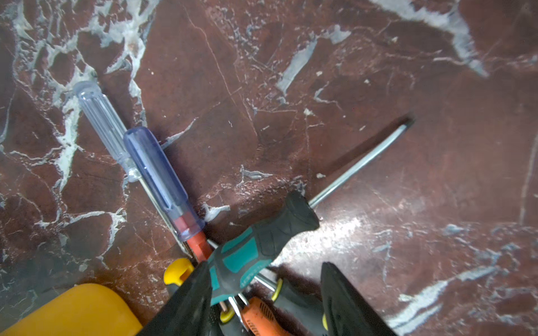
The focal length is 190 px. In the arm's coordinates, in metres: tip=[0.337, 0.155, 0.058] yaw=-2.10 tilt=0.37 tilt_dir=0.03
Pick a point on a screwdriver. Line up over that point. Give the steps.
Screwdriver: at (243, 256)
Where the gripper would land: (271, 250)
Error right in the picture ≈ -0.016 m
Error up in the picture ≈ -0.004 m
Picture right, in the arm's axes = (cos(yaw), sin(yaw)) = (cos(-2.10), sin(-2.10)) = (-0.505, -0.863)
Picture up, in the arm's axes = (-sin(yaw), cos(yaw)) = (0.863, -0.505)
Move = error right * picture right + error up * picture up = -0.016 * (-0.505, -0.863) + (-0.004) * (0.863, -0.505) = (0.005, 0.016) m
New position = tip + move = (0.337, 0.155) + (0.005, 0.016) = (0.342, 0.171) m
Distance to move = sqrt(0.005^2 + 0.016^2) = 0.017 m
Lined up before moving (within 0.02 m)? 0.017 < 0.02, so yes
